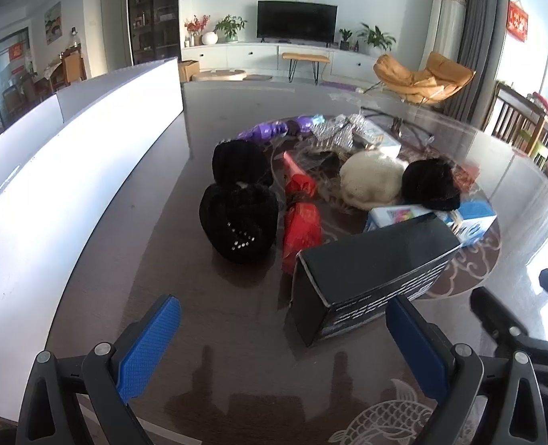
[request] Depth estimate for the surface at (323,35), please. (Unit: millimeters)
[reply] 2079 mm.
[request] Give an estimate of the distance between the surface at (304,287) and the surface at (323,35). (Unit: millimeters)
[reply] 2897 mm.
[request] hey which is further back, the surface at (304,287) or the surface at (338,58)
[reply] The surface at (338,58).
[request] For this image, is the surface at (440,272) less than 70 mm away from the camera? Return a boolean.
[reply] False
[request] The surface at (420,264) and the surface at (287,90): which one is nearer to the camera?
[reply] The surface at (420,264).
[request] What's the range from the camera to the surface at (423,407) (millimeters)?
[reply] 98 mm.
